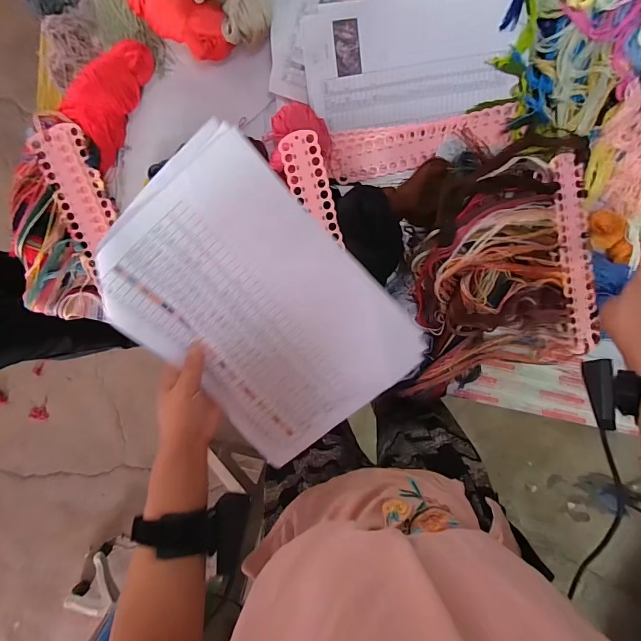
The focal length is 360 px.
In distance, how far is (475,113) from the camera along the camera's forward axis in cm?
53.4

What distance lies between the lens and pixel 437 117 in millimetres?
540

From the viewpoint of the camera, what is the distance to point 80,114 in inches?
21.36

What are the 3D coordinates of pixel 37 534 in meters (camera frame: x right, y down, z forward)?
(-1.102, 0.836, 1.421)

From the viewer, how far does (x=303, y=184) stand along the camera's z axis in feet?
1.748

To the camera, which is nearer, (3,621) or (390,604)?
(390,604)

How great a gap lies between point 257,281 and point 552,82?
527 millimetres

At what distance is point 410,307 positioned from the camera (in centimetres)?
57.6

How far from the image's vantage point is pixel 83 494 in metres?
1.411

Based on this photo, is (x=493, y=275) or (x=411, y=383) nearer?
(x=493, y=275)

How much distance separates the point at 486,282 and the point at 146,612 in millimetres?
547

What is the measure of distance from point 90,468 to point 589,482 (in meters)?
1.831

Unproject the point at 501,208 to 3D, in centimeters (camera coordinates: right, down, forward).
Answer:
(25.7, -15.9, 51.7)

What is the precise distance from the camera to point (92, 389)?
1.312 metres

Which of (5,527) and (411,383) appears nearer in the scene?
(411,383)

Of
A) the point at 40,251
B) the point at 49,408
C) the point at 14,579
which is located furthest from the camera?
the point at 14,579

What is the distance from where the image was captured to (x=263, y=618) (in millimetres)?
246

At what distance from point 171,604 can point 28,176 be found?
0.627 m

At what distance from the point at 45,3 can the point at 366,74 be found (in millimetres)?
478

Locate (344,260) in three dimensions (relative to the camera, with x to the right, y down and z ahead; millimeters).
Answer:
(24, -61, 373)

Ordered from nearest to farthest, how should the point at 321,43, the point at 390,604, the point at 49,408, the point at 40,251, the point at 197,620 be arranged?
the point at 390,604 → the point at 197,620 → the point at 321,43 → the point at 40,251 → the point at 49,408

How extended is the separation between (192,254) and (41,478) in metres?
1.519

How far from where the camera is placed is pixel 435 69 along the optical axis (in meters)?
0.525
